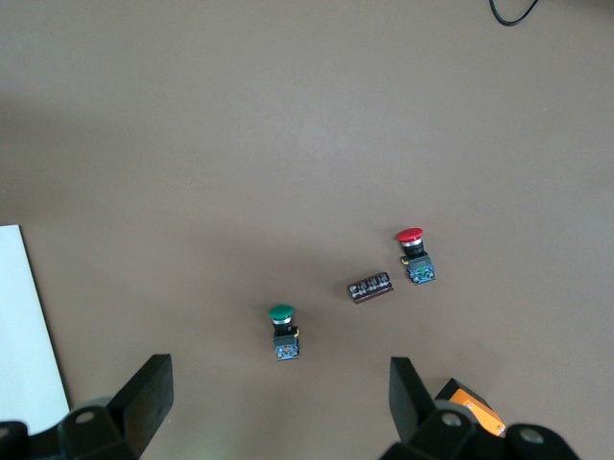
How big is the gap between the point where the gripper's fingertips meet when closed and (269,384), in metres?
0.478

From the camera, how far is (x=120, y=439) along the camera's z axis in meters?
0.104

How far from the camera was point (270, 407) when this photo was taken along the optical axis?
1.984 feet

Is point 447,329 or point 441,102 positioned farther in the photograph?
point 447,329

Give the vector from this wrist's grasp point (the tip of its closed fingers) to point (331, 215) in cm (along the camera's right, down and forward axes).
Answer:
(4.4, -8.4, 39.8)

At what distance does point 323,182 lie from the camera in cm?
55.6

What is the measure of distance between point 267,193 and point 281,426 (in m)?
0.384

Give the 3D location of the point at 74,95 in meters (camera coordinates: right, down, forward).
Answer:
(-0.351, -0.204, 0.549)

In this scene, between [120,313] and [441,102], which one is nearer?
[441,102]

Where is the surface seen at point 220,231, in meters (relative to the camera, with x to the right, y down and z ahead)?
(-0.137, 0.000, 0.570)

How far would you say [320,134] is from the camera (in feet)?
1.793

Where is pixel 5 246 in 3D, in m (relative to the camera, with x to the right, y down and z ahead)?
(-0.448, 0.023, 0.542)

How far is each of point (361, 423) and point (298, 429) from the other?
103 millimetres

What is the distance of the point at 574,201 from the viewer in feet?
1.800

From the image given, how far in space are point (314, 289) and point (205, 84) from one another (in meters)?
0.347

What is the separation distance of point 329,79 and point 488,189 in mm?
286

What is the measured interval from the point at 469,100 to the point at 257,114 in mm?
309

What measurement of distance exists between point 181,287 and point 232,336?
113 mm

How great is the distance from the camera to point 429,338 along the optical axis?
1.911 ft

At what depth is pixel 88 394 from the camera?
60.9 cm

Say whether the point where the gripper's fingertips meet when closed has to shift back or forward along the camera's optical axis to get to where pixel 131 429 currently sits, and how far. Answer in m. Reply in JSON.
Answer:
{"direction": "back", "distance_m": 0.047}

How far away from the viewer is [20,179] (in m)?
0.567

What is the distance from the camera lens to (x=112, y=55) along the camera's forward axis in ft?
1.771

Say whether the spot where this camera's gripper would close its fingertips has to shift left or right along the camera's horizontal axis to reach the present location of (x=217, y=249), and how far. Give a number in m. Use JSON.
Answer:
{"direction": "left", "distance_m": 0.131}

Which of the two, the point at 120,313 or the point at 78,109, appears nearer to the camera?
the point at 78,109
